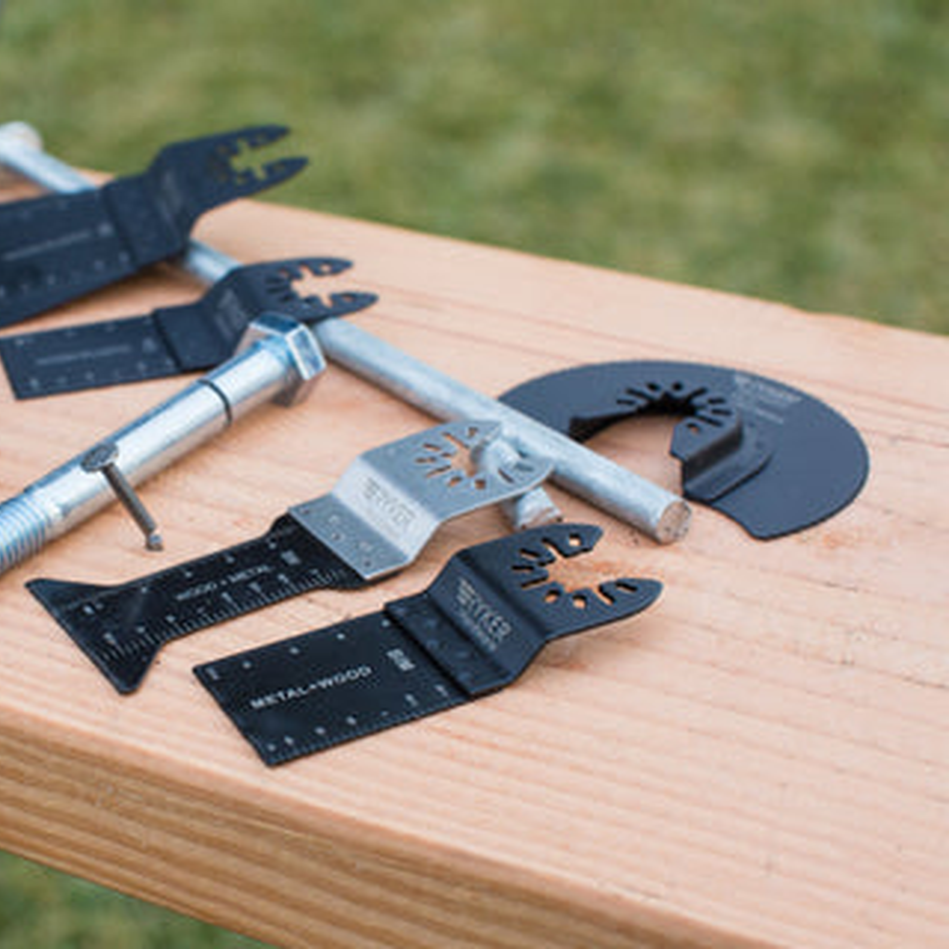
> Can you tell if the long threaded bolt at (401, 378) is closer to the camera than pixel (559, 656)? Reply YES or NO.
NO.
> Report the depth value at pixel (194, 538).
49.9 cm or so.
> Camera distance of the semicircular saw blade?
51.5 cm.
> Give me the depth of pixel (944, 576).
The depth is 49.1 cm.
